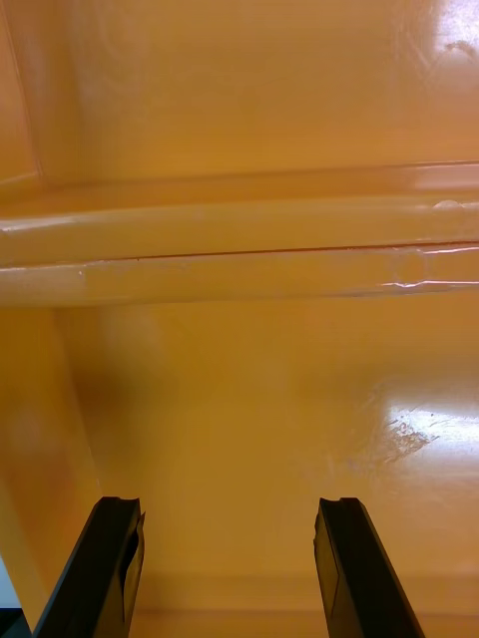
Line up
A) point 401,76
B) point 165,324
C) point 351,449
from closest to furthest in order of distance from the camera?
point 401,76 → point 165,324 → point 351,449

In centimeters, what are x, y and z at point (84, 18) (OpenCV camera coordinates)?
(-5.8, -11.8, 15.3)

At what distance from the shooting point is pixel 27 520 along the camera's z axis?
0.18 metres

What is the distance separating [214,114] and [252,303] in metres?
0.09

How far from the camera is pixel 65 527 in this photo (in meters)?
0.21

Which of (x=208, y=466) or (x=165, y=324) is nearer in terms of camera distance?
(x=165, y=324)

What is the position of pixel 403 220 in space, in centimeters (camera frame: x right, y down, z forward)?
(5.1, -2.9, 11.5)

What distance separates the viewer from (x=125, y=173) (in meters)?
0.17

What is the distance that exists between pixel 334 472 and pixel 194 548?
0.11 metres

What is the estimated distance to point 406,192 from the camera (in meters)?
0.12

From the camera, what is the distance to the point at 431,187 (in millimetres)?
124

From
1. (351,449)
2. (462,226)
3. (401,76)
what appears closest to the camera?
(462,226)

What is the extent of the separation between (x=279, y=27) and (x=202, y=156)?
0.186 feet

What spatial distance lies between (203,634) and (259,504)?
0.413 feet

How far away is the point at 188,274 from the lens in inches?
4.91

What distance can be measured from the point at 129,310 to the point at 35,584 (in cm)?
14.0

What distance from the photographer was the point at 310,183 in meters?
0.15

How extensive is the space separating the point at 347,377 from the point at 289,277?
10.7 centimetres

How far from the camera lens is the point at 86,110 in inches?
6.52

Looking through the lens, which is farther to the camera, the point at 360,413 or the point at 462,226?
the point at 360,413

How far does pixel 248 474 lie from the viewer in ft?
0.79

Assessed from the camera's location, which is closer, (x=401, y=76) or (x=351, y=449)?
(x=401, y=76)

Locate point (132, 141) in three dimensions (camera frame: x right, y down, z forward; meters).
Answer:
(-0.043, -0.077, 0.170)
